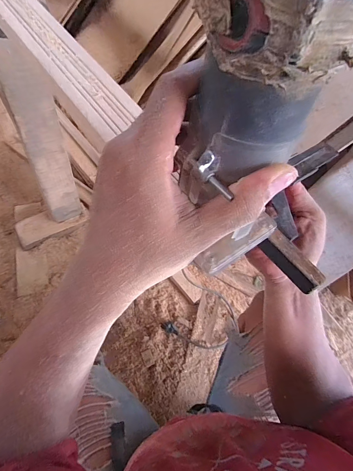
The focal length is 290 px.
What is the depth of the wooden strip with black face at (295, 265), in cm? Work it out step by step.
Opposite edges: (266, 238), (316, 288)
Real span ≈ 6.2 cm
Span in the image = √((316 - 266)² + (288 - 238)²) = 71 px
Depth = focal length · real span / span in the image = 290 · 6.2 / 71 = 25.3 cm
